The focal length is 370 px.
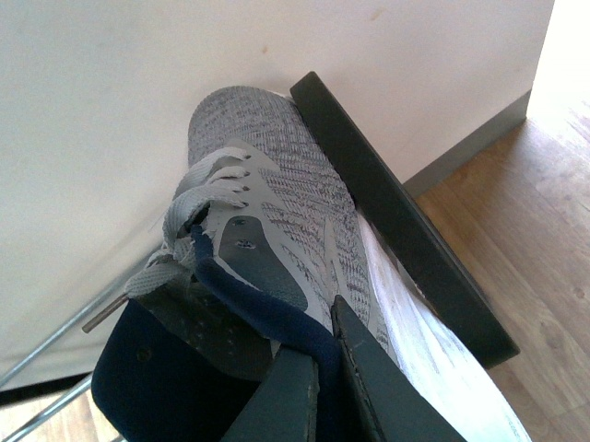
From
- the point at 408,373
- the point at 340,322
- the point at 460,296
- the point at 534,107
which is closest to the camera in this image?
the point at 340,322

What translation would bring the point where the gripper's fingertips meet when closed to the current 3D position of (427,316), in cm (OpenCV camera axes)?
(4.5, 1.4, 4.8)

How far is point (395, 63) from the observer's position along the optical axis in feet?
1.126

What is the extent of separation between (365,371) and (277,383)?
0.017 meters

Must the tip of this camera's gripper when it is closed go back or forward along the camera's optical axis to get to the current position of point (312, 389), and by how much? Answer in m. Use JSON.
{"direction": "back", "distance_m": 0.035}

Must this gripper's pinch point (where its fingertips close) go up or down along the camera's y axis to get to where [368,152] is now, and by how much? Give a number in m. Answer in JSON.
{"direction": "up", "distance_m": 0.056}

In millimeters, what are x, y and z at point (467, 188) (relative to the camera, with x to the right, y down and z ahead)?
(326, -70, 690)

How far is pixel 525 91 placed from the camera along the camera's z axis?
21.98 inches

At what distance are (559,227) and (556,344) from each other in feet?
0.626

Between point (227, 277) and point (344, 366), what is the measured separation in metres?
0.033

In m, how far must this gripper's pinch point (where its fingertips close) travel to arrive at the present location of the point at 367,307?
0.029

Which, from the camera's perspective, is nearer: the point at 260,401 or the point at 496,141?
the point at 260,401

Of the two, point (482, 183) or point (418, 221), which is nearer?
point (418, 221)

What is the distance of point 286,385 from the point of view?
66 millimetres

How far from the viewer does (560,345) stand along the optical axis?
58.0cm

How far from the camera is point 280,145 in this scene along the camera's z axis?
170 mm

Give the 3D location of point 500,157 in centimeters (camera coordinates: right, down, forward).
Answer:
(37.8, -12.6, 67.3)

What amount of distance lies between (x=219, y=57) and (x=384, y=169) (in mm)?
145

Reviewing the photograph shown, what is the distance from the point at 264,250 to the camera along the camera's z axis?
0.102m

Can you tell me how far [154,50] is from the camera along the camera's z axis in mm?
215

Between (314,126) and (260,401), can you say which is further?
(314,126)

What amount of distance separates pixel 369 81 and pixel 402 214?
0.741 feet

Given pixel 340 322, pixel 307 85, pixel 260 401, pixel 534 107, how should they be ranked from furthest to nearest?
pixel 534 107 → pixel 307 85 → pixel 340 322 → pixel 260 401

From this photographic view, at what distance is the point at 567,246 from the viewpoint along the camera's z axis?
59.8cm

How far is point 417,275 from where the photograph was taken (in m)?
0.155

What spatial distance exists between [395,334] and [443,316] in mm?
40

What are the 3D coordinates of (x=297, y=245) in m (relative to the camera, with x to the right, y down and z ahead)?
(0.001, 0.006, 0.113)
